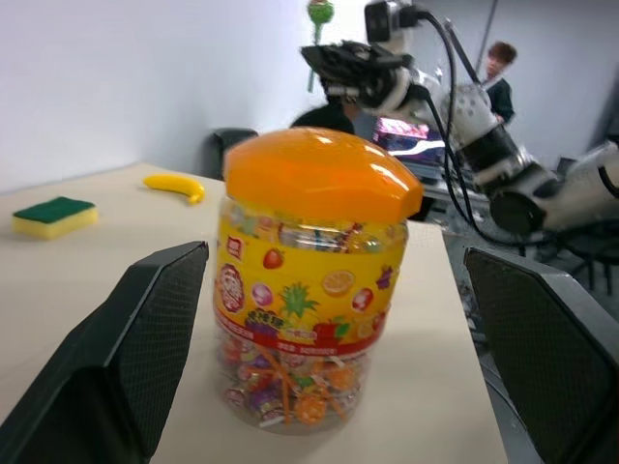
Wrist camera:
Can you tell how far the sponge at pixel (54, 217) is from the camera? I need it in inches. 19.8
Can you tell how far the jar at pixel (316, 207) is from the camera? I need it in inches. 8.1
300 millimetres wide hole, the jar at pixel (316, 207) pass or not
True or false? true
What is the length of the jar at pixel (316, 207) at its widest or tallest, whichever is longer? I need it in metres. 0.207
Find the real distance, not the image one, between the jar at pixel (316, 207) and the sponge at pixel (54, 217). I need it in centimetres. 45.1
